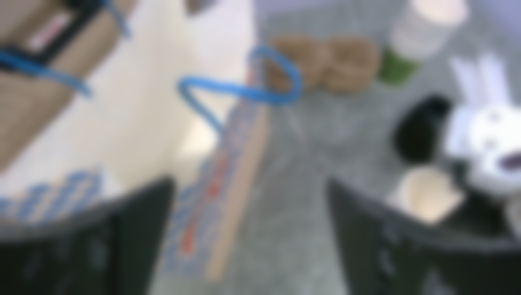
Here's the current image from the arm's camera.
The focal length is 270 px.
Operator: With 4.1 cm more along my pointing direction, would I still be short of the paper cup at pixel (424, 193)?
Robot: Yes
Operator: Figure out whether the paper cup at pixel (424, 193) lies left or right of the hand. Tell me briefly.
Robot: Right, judging by the image.
